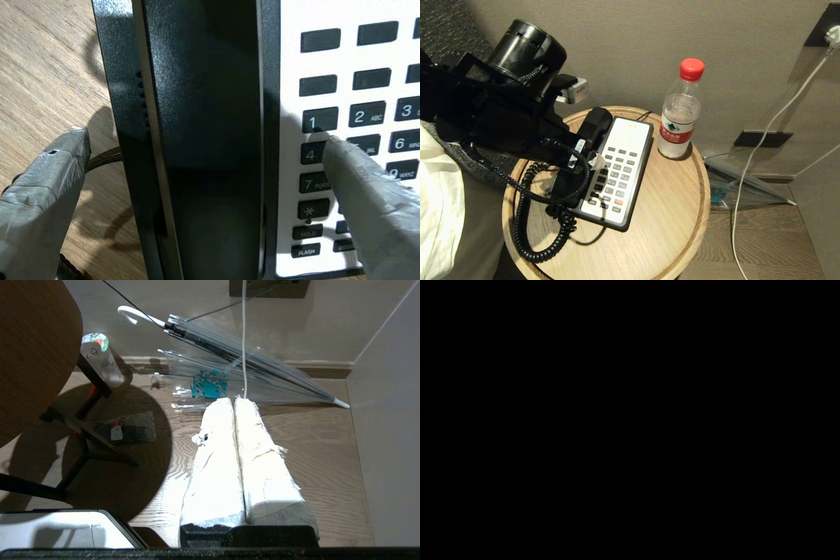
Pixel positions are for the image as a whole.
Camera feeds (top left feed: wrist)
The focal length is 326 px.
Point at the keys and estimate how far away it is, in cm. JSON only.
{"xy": [361, 118], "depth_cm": 14.0}
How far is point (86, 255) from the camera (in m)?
0.212
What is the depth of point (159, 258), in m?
0.155
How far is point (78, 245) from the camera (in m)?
0.210
